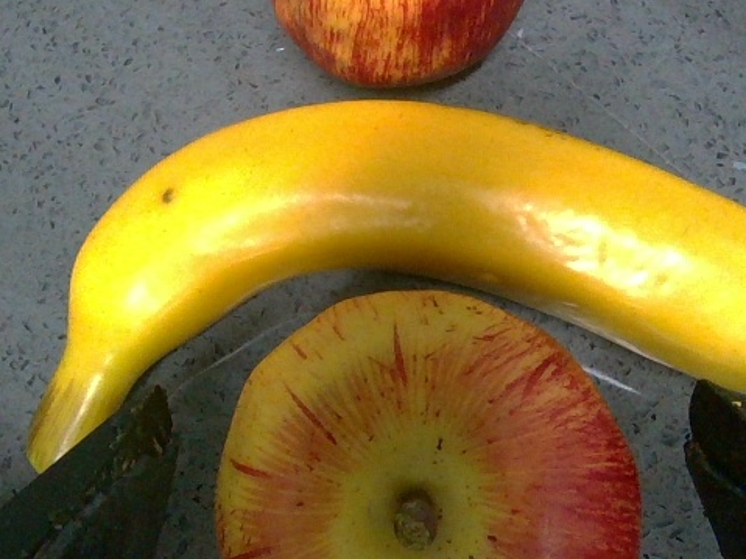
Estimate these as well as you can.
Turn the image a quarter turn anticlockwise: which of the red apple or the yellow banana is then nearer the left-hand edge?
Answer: the yellow banana
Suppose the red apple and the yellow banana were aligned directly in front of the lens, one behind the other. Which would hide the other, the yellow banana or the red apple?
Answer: the red apple
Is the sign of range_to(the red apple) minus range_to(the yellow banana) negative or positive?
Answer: negative
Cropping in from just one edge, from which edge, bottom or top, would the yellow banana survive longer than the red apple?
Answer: bottom
